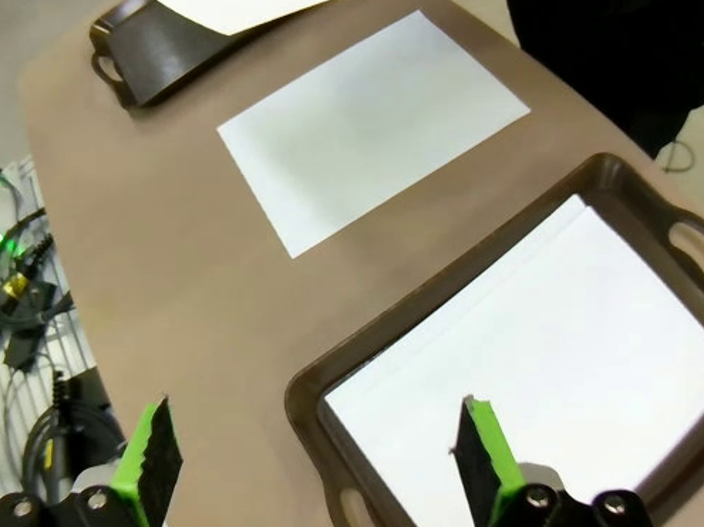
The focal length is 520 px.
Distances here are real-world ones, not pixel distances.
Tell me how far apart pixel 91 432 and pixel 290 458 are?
34.0 centimetres

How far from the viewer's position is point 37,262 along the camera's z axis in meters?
0.715

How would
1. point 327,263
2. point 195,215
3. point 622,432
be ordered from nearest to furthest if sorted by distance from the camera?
point 622,432 → point 327,263 → point 195,215

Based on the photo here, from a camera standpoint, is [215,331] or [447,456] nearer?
[447,456]

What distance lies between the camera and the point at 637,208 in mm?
417

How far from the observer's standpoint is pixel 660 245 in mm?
402

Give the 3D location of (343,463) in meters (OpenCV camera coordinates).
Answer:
(-0.005, 0.165, 0.405)

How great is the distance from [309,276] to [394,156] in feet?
0.483

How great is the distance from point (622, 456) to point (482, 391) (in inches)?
5.07

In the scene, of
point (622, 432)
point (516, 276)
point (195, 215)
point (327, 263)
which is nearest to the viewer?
point (622, 432)

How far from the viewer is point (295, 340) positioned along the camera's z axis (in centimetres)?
46.5

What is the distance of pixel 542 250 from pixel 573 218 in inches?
1.69

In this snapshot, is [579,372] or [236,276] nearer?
[579,372]

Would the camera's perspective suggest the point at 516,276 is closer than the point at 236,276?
Yes

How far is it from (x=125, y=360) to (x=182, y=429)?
0.346 ft

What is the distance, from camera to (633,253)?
1.334ft

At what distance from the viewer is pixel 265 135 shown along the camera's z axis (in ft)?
1.853

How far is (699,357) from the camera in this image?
36.0cm

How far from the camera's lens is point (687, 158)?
1283mm

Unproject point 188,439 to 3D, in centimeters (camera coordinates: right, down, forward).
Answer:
(-15.1, 16.7, 45.2)

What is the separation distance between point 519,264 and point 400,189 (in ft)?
0.452

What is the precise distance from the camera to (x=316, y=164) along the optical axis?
0.532 meters

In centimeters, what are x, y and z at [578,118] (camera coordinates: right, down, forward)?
(23.0, -14.4, 47.6)
